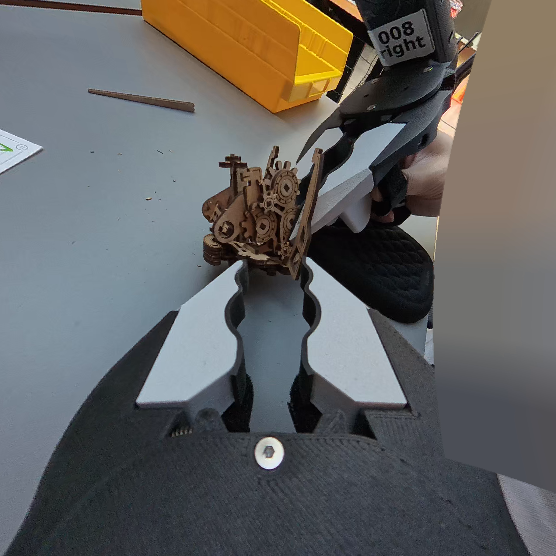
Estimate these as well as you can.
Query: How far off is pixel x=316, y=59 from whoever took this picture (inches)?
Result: Roughly 18.4 inches.
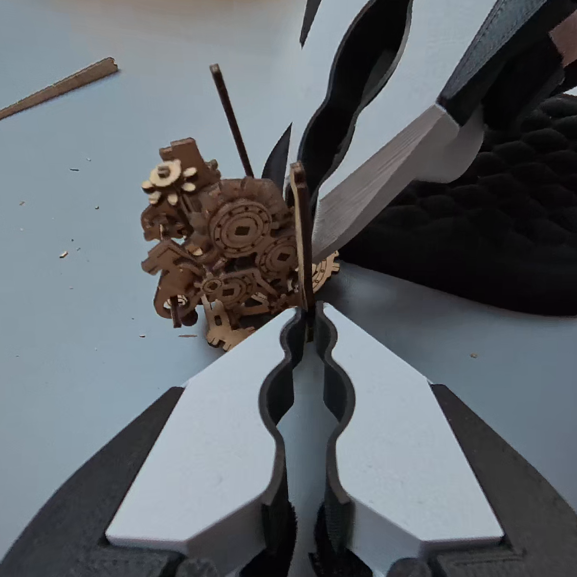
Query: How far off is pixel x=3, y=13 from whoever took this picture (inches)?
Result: Roughly 16.5 inches.
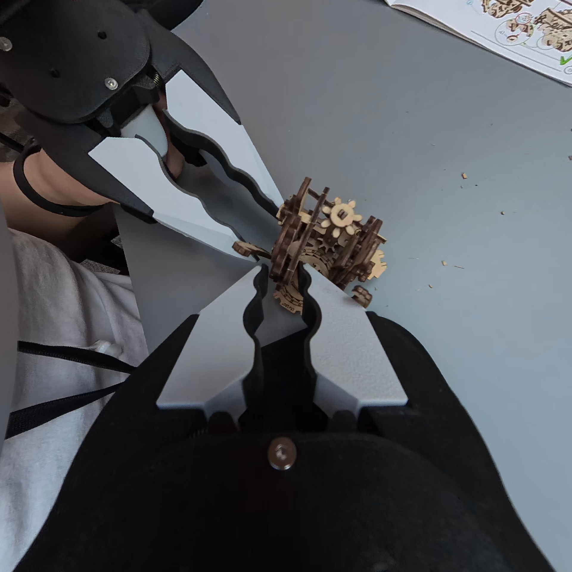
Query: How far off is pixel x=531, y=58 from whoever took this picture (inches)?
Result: Roughly 6.5 inches.
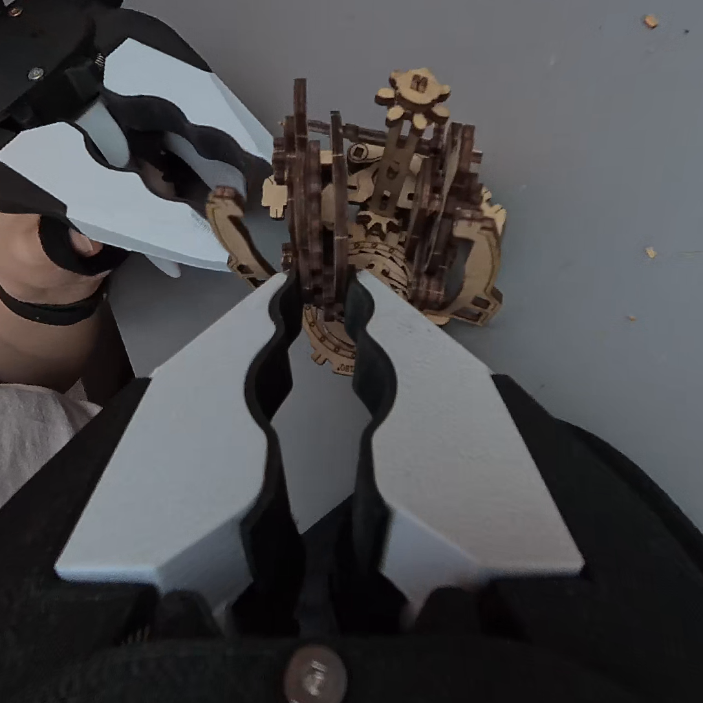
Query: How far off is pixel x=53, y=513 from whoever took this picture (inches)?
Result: Roughly 2.8 inches.
